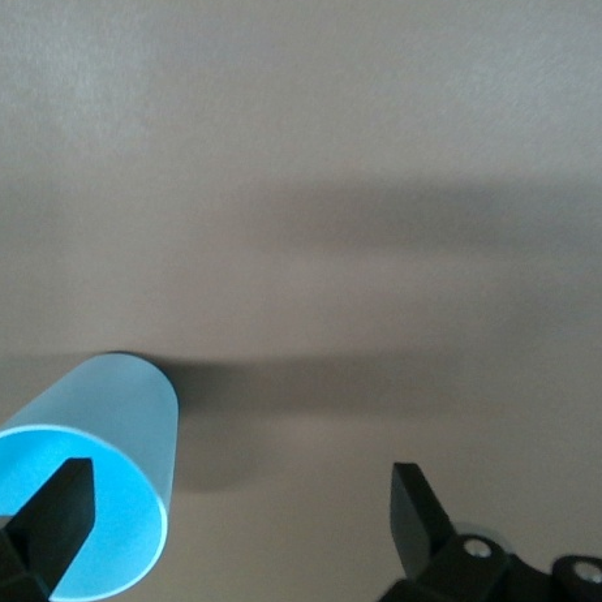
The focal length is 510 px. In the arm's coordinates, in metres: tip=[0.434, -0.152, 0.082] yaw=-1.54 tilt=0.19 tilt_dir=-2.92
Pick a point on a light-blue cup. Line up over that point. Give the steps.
Light-blue cup: pixel (110, 413)
Spot straight below the gripper: (247, 373)
Gap right in the picture ~ -0.049 m
Gap up in the picture ~ 0.015 m, ignoring height (the point only appears below the landing spot because of the viewpoint)
Picture right, in the arm's axes = (cos(yaw), sin(yaw)) = (cos(-1.54), sin(-1.54)) = (0.031, -1.000)
Picture up, in the arm's axes = (-sin(yaw), cos(yaw)) = (1.000, 0.031)
Move = gap right * picture right + gap up * picture up = -0.049 * (0.031, -1.000) + 0.015 * (1.000, 0.031) = (0.013, 0.049) m
New position = tip + move = (0.434, -0.152) + (0.013, 0.049) = (0.447, -0.103) m
Length of the move = sqrt(0.013**2 + 0.049**2) = 0.051 m
Lined up already (within 0.02 m)? 0.051 >= 0.02, so no
